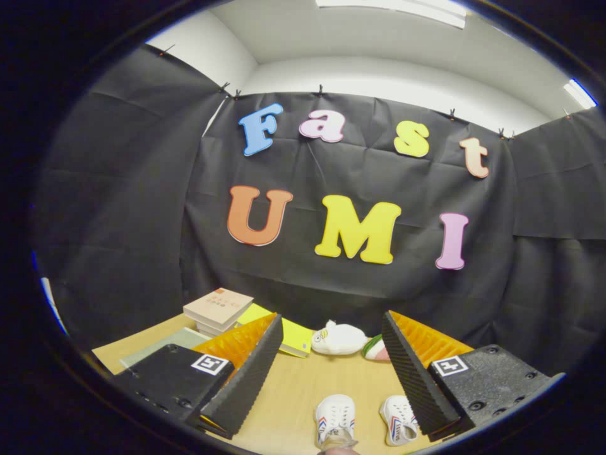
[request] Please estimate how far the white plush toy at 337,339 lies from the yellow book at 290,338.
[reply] Around 0.155 meters, point to point.
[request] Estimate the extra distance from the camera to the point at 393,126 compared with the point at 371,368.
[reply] by 0.406 meters
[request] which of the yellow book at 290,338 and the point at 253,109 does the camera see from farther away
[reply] The point at 253,109 is farther.
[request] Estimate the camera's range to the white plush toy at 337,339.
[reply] Estimated at 0.552 meters.
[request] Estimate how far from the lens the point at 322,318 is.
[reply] Maybe 0.848 meters.
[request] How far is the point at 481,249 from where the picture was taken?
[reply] Looks like 0.718 meters.
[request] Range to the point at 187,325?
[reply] 0.571 meters or so.
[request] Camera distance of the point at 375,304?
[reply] Approximately 0.806 meters.
